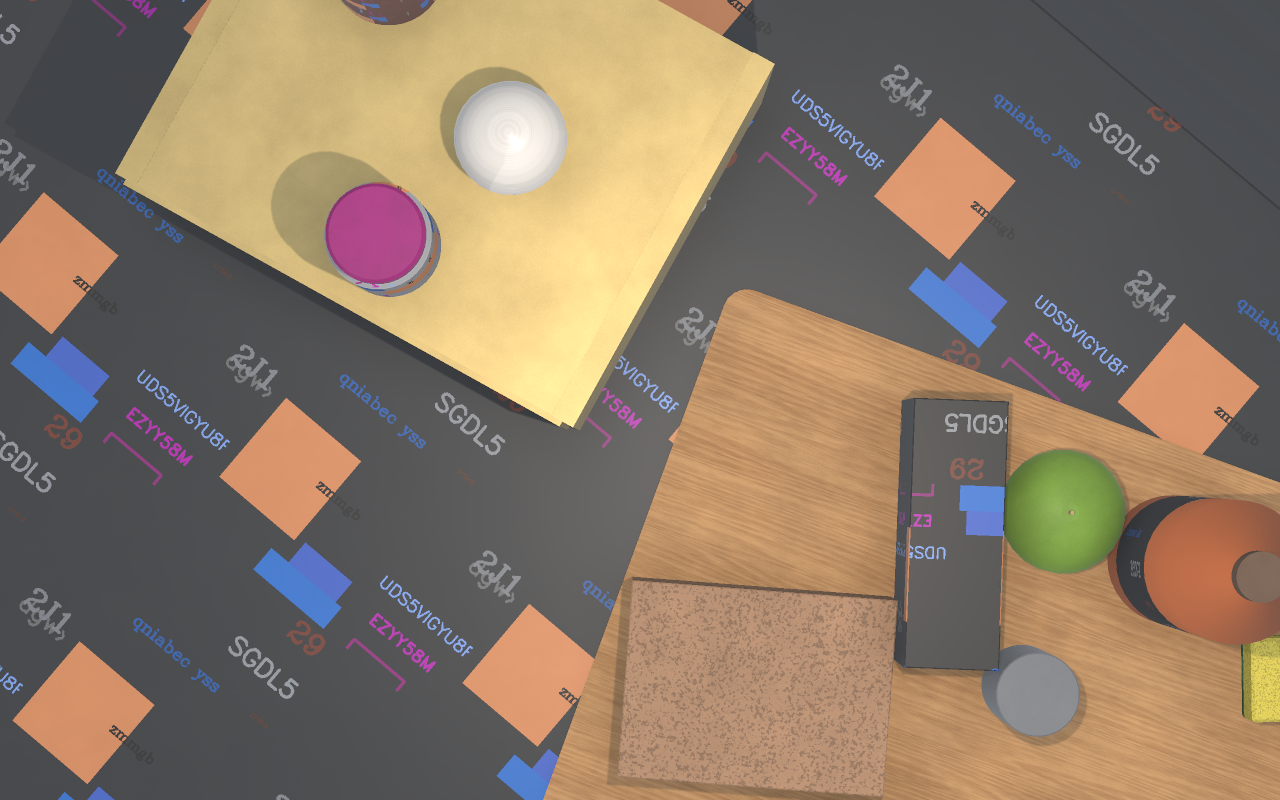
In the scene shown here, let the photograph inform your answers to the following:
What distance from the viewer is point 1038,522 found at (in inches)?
81.19

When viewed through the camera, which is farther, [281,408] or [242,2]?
[281,408]

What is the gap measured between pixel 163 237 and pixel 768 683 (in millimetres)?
513

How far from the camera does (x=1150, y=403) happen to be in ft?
7.014

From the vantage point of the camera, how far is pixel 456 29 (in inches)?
75.85

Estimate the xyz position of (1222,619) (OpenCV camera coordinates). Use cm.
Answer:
(34.9, 13.1, 187.6)

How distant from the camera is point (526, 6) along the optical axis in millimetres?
1927

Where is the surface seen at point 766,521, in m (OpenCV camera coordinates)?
(0.086, 0.083, 2.135)

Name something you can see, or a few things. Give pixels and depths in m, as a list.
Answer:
- bottle (1201, 566): 1.870 m
- jar (382, 239): 1.811 m

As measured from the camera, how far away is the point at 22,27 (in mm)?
2143

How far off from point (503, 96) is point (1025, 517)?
469mm

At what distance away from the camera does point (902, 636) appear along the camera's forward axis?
2.054m

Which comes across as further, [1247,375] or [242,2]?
[1247,375]

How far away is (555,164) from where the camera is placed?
1879 millimetres

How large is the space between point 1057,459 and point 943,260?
0.165 m

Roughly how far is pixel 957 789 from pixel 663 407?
1.076 feet

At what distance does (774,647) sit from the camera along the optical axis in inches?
81.47

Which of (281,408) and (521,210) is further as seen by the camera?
(281,408)
